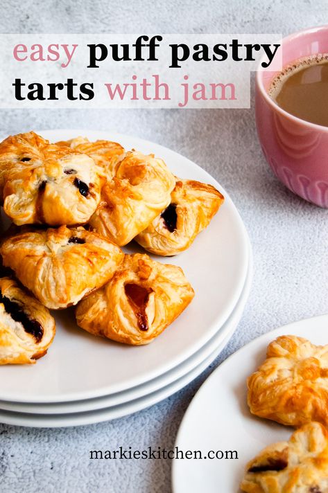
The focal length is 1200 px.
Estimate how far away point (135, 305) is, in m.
0.75
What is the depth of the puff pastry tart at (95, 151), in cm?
83.4
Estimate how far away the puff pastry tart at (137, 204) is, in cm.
77.9
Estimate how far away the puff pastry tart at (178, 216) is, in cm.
80.4
